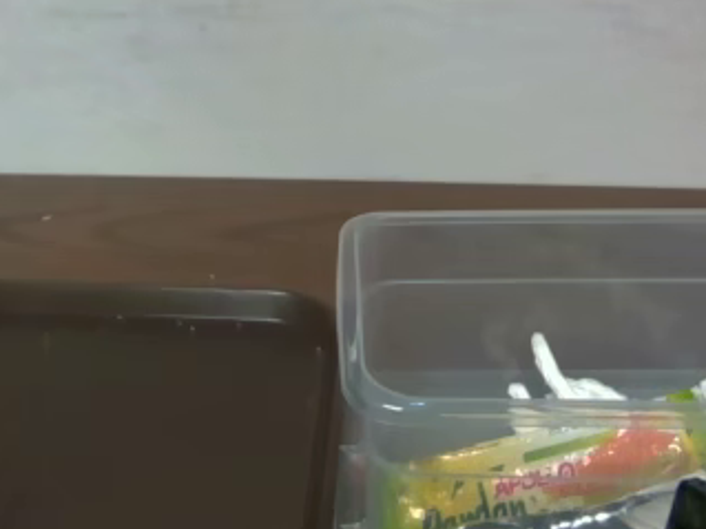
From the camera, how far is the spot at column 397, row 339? 35.1 cm
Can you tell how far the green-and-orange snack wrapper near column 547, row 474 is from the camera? 28.5 cm
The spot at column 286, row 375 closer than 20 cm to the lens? no
